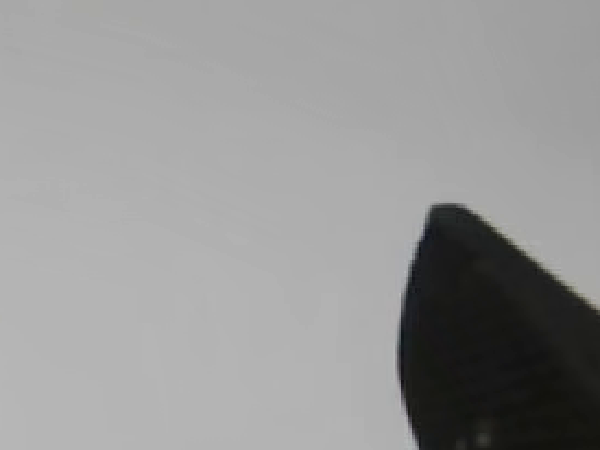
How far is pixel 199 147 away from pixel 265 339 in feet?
0.252

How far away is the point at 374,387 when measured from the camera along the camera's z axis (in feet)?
1.165

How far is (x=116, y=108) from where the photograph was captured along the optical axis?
0.391m

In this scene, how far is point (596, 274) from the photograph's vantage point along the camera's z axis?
392mm

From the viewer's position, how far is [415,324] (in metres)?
0.124

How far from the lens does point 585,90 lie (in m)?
0.436

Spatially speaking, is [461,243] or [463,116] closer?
[461,243]

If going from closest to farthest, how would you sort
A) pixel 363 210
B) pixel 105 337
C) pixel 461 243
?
pixel 461 243, pixel 105 337, pixel 363 210

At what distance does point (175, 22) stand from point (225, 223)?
0.093 metres

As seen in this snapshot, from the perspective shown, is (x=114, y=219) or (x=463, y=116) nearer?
(x=114, y=219)

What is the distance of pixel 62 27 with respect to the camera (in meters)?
0.407

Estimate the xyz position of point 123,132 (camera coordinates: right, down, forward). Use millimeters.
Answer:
(-64, -33, 387)

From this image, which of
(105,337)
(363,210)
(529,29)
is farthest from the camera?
(529,29)

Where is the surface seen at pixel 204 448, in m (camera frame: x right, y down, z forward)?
(-0.029, 0.067, 0.334)

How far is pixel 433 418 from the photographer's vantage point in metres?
0.120

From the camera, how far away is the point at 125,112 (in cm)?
39.2

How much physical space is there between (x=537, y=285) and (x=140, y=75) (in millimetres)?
313

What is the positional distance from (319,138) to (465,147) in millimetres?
55

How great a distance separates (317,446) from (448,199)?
10.6 cm

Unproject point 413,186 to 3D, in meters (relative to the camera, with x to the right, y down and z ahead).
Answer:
(0.040, -0.014, 0.397)

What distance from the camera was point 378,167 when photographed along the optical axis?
0.399m

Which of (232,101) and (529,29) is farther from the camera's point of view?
(529,29)

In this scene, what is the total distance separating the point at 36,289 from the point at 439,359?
0.833 feet
